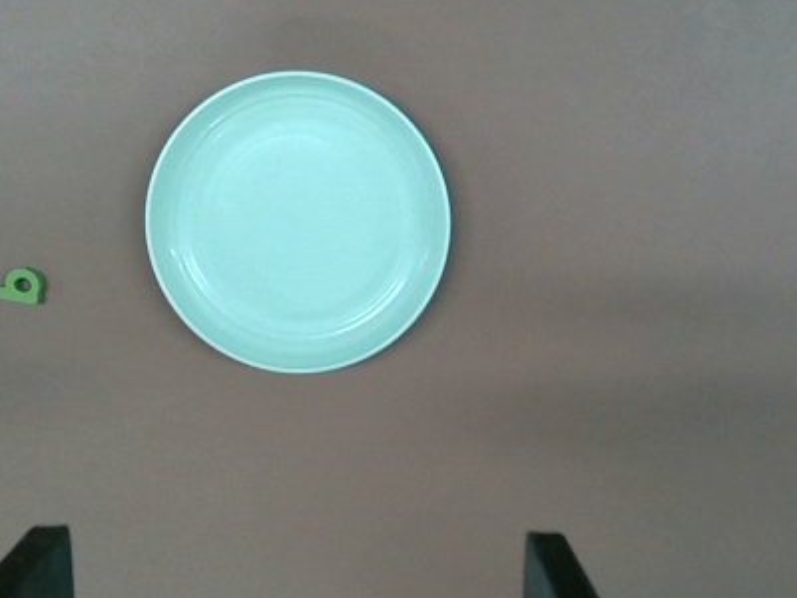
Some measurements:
The gripper needs to line up with the mint green plate at pixel (295, 194); what side-to-side move does that take in mm? Reply in plain English.

The left/right displacement of the mint green plate at pixel (295, 194) relative to the tool tip is 26 mm to the left.

How far above or below the gripper's pointing line does the mint green plate at pixel (295, 194) sit in the in-hand camera in mm? Reply in plain English.

The up/down offset of the mint green plate at pixel (295, 194) from the tool axis, in the gripper frame, is 68 mm up.

Moving forward 210 mm along where it's aimed, does the hand stay short of the mint green plate at pixel (295, 194)? Answer yes or no.

yes

